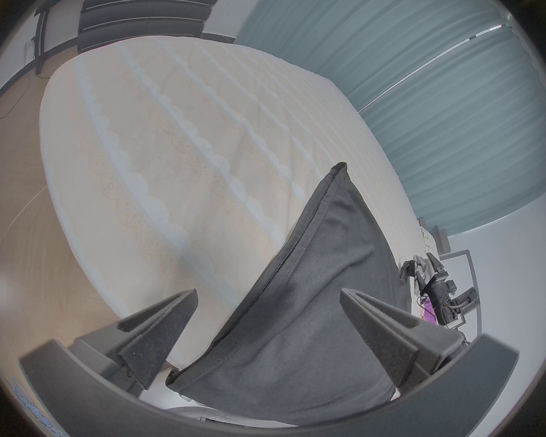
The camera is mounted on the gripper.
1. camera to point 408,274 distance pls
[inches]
15.7 in from the camera.
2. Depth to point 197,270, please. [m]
Maybe 0.114 m.
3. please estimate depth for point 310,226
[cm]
Roughly 19.8 cm from the viewpoint.
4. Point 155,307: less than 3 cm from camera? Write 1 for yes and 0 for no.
0
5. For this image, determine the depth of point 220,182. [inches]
Looks like 5.7 in.
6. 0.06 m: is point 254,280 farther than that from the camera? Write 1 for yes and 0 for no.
1
